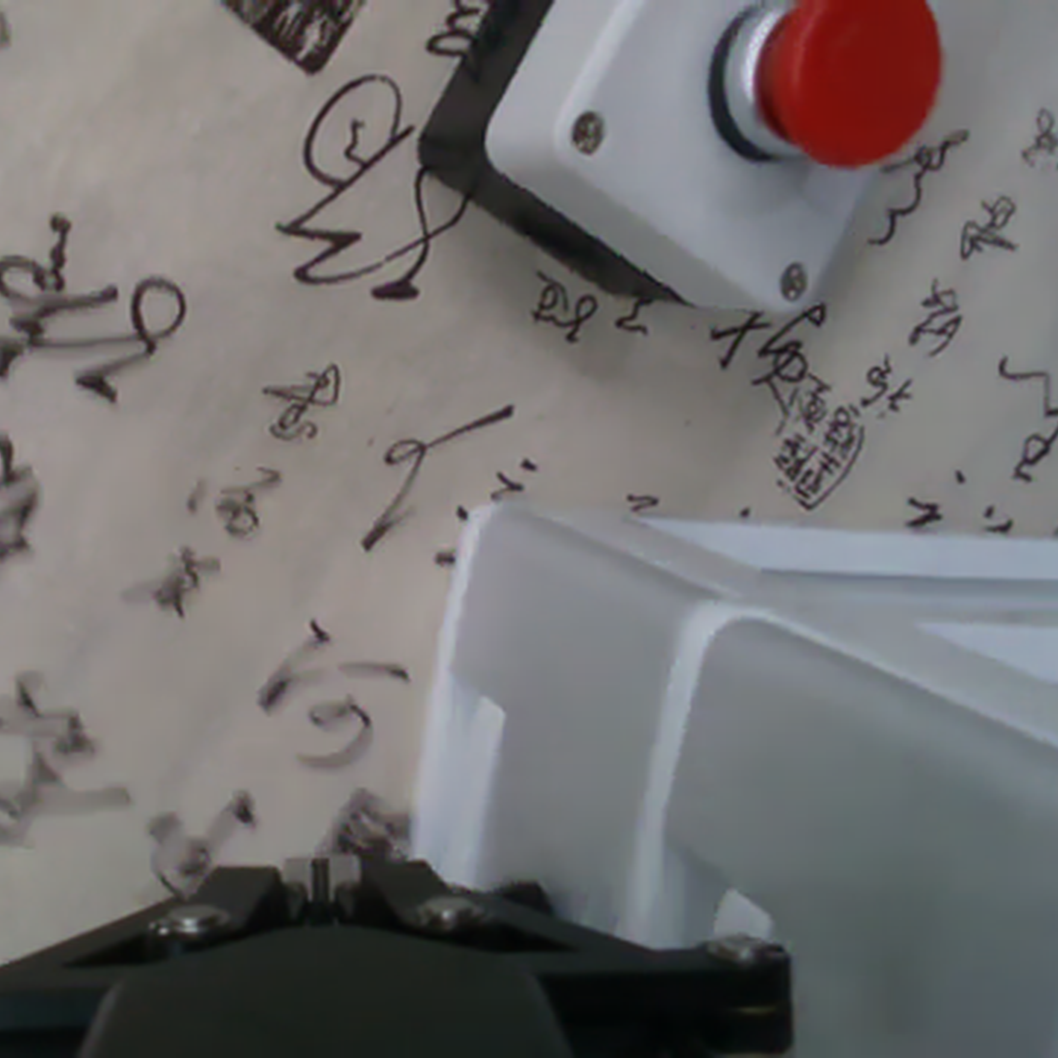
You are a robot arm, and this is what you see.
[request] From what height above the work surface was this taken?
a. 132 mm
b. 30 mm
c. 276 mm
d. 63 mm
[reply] c
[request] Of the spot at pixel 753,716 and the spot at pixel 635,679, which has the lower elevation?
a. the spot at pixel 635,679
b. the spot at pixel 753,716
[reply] a
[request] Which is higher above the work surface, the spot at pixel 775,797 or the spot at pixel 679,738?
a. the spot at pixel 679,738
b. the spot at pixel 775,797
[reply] b
